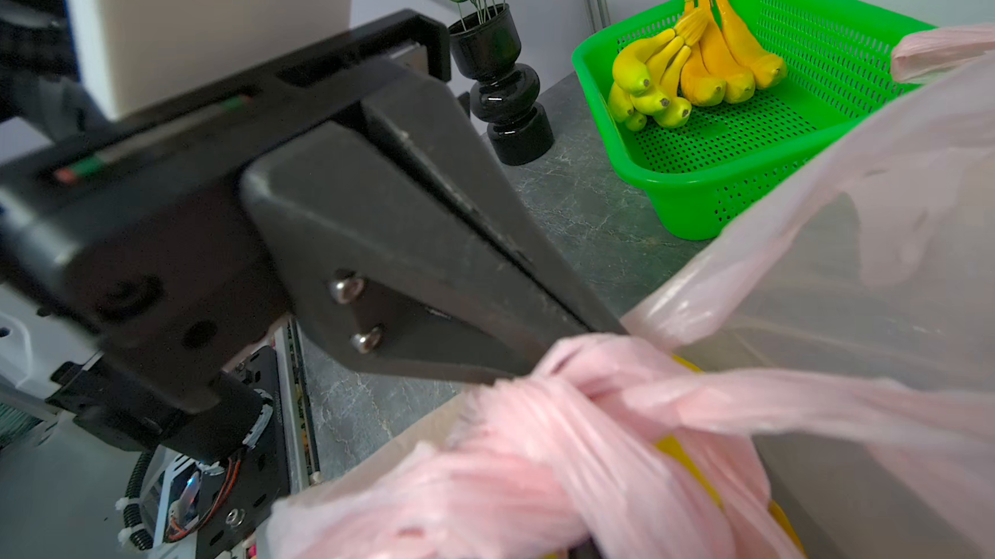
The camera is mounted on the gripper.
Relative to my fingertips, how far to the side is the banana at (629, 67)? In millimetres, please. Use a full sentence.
Relative to the jaws, the side-to-side position of the banana at (629, 67) is 88 millimetres to the right.
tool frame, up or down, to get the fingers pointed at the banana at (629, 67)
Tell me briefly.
Move up.
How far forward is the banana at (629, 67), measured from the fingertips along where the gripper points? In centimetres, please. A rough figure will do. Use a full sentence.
Ignoring sideways offset, the banana at (629, 67) is ahead of the fingertips along the gripper's pointing direction by 39 centimetres.
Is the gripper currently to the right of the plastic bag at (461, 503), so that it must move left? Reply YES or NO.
YES.
